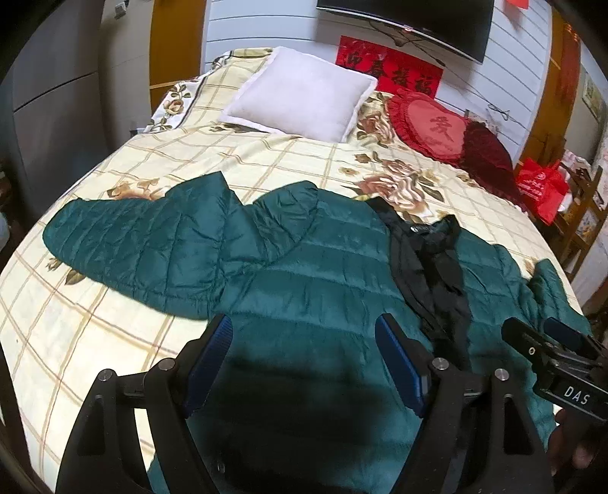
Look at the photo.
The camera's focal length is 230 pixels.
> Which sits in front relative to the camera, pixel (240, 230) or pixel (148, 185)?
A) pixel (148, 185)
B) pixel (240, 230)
B) pixel (240, 230)
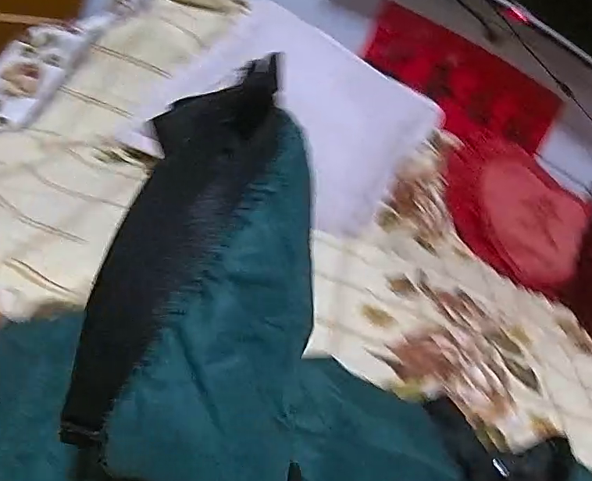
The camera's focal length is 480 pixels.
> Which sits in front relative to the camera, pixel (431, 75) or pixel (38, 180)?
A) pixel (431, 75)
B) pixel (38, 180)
B) pixel (38, 180)
